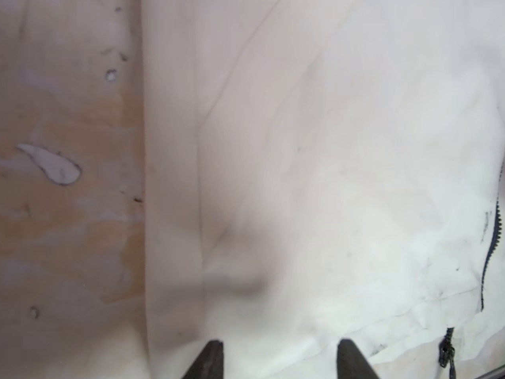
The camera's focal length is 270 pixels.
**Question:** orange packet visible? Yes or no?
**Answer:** no

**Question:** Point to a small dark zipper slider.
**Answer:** [445, 353]

